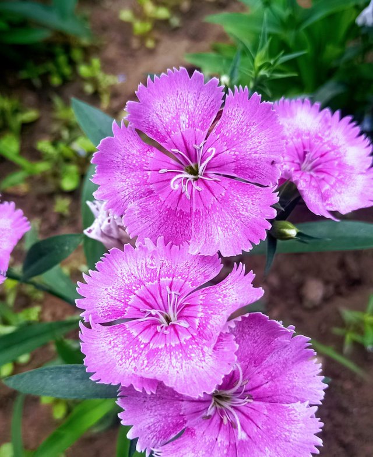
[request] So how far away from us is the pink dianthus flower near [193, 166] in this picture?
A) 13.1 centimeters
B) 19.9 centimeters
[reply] A
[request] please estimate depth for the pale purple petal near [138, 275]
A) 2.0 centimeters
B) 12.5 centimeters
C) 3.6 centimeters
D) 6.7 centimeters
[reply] B
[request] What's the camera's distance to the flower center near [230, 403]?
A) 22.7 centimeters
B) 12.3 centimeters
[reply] B
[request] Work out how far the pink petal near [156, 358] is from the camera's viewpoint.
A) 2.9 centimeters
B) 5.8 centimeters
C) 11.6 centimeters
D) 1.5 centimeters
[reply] C
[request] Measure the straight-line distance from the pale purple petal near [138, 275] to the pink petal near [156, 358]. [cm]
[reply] 1.7 centimeters.
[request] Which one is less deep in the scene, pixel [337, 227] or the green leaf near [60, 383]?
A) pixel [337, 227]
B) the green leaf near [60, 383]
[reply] B
